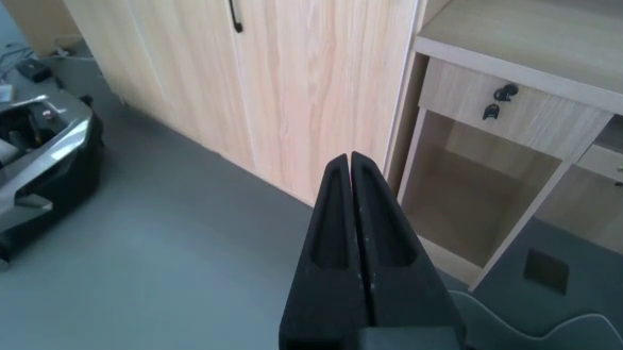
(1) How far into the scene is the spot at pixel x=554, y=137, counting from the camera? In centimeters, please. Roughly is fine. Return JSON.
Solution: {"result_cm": 59}
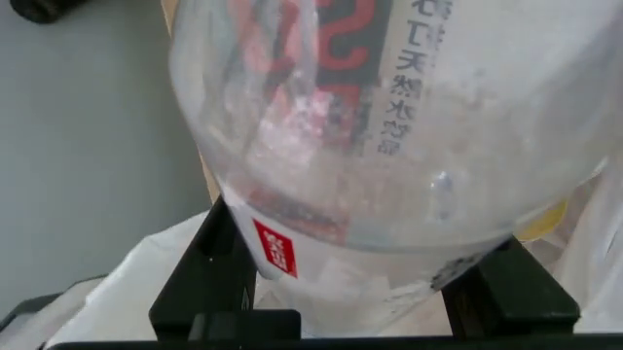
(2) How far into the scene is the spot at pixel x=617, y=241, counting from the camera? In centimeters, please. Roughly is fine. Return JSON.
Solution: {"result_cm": 23}
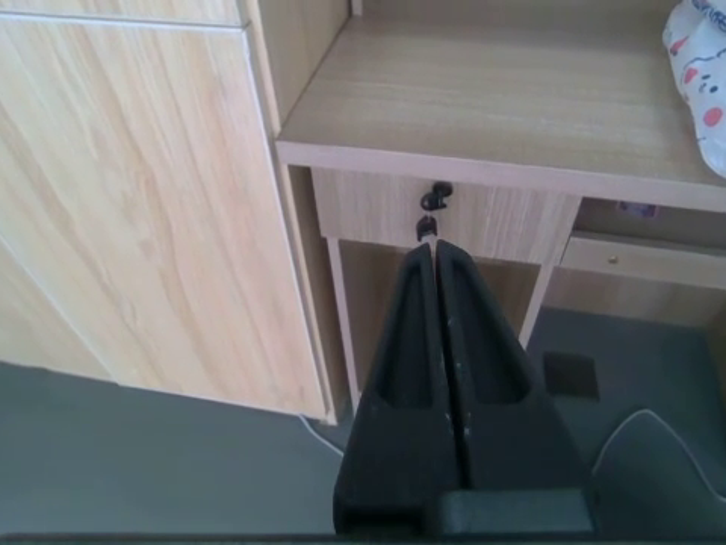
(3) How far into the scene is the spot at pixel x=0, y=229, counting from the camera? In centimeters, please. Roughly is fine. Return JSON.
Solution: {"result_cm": 69}
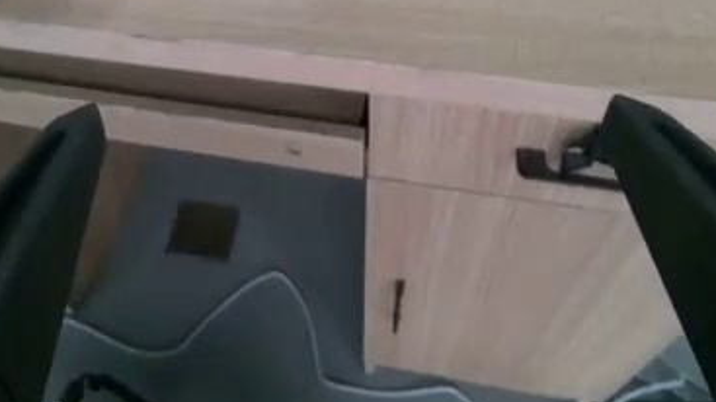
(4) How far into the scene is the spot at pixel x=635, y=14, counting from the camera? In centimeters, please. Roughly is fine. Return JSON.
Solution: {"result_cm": 45}
